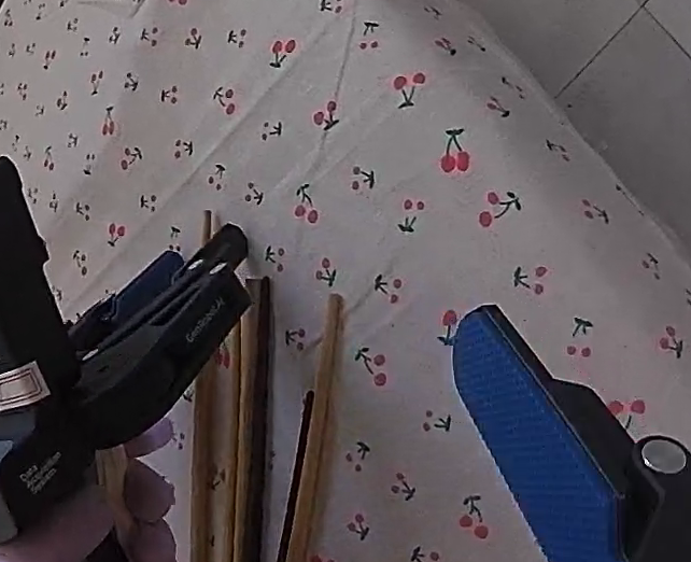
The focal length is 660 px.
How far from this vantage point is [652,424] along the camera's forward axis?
8.33 inches

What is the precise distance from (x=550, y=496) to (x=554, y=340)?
15.0 cm

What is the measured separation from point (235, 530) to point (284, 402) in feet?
0.24

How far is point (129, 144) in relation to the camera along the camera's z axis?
36.2 cm

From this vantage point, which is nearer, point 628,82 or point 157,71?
point 157,71

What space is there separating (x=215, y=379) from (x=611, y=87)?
35.3cm

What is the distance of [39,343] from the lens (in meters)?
0.19

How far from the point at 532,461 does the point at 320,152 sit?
8.62 inches

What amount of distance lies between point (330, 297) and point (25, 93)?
31.0 centimetres

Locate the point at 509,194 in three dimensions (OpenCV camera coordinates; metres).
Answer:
(0.062, -0.030, 0.244)

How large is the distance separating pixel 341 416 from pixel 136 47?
23.7 centimetres

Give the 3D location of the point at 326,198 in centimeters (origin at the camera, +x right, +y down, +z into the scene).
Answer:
(-0.8, -3.6, 29.2)

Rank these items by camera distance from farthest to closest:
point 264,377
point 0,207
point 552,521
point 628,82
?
1. point 628,82
2. point 264,377
3. point 0,207
4. point 552,521

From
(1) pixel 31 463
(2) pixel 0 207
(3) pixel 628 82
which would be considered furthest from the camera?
(3) pixel 628 82

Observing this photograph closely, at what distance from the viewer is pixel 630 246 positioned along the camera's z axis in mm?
233

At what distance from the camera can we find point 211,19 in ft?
1.10

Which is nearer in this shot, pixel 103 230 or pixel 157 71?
pixel 157 71

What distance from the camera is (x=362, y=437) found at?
0.28 m

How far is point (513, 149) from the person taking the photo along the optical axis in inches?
9.72

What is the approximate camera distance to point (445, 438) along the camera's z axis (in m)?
0.26

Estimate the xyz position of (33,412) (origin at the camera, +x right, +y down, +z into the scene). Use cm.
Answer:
(-9.0, 4.3, 18.1)

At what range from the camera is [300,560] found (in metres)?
0.30

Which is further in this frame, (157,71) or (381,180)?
(157,71)
